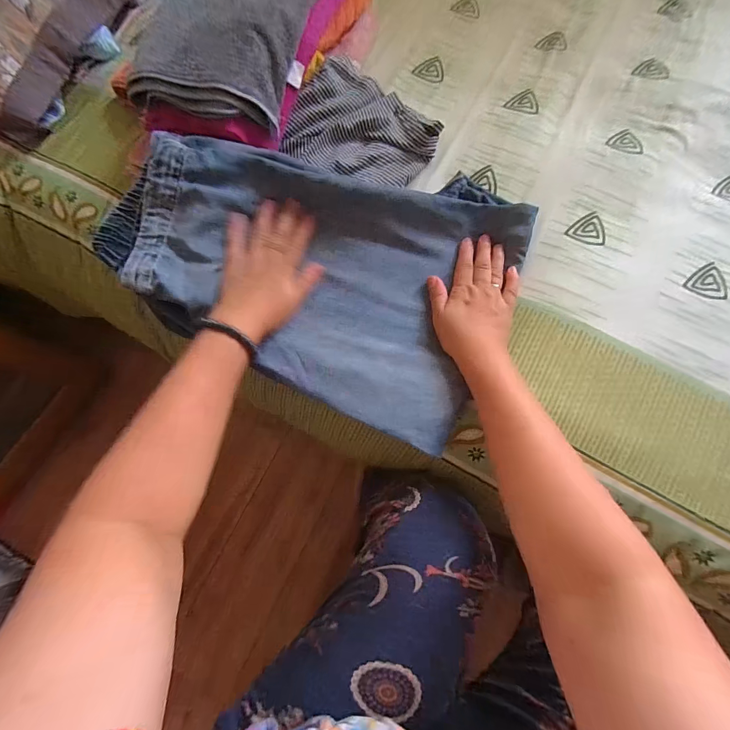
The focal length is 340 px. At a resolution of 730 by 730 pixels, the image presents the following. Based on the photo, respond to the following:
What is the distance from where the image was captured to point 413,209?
1.342 feet

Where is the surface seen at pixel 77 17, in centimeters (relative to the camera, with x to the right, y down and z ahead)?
(-39.8, -48.0, 46.8)

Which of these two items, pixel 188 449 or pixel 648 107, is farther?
pixel 648 107

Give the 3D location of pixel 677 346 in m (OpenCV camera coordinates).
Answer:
(0.365, -0.022, 0.396)

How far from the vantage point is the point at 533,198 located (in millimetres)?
442

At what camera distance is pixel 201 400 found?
302 millimetres

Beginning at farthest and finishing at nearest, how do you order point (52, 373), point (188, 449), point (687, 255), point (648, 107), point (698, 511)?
point (52, 373) → point (648, 107) → point (687, 255) → point (698, 511) → point (188, 449)

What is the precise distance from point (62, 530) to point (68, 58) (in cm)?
62.1

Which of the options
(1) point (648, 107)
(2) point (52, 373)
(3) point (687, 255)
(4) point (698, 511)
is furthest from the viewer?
(2) point (52, 373)

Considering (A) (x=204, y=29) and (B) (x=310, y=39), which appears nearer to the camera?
(A) (x=204, y=29)

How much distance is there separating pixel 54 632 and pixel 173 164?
404 millimetres

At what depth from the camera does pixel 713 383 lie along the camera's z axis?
0.380 meters

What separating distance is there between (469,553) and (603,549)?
4.66 inches

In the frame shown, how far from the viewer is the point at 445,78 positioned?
0.503 meters

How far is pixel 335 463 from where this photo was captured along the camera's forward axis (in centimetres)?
81.4

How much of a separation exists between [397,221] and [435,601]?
40.4 centimetres

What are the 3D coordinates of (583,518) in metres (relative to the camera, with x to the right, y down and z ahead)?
(0.168, 0.118, 0.260)

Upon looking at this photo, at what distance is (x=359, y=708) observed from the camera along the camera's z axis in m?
0.292

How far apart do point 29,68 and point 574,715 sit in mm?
870

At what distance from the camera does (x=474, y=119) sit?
47.5 cm

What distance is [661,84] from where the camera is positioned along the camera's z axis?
48.0 centimetres

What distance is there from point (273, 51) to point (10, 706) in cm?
57.3

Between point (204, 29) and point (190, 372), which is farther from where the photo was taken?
point (204, 29)
